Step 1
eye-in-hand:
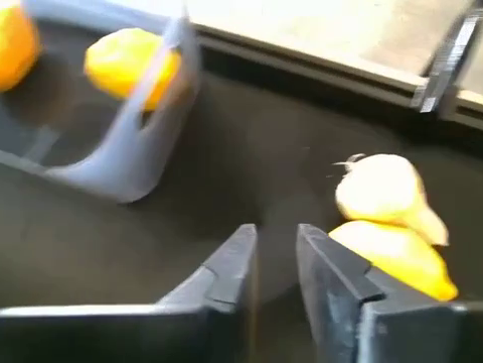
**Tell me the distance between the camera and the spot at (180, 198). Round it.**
23 centimeters

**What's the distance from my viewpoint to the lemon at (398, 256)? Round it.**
17 centimeters

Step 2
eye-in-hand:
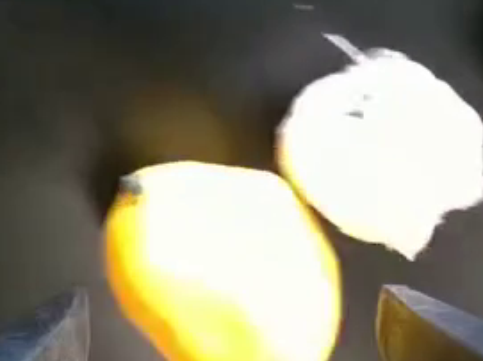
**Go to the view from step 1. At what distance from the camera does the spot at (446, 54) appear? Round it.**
22 centimeters

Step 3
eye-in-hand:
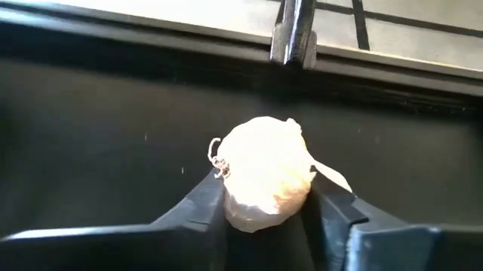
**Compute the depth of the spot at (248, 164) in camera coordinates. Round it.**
9 centimeters

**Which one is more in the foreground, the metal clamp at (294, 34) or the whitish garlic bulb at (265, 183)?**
the whitish garlic bulb

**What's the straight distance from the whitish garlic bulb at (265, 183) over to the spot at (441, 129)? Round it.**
13 centimeters

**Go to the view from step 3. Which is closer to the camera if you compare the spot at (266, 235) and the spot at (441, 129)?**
the spot at (266, 235)

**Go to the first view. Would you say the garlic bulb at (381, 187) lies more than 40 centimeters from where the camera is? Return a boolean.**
false

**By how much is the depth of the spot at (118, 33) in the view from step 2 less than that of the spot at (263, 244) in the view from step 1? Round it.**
8 centimeters

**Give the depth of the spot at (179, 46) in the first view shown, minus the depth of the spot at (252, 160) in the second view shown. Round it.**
3 centimeters

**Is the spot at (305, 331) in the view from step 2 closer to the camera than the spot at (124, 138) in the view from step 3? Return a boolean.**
false

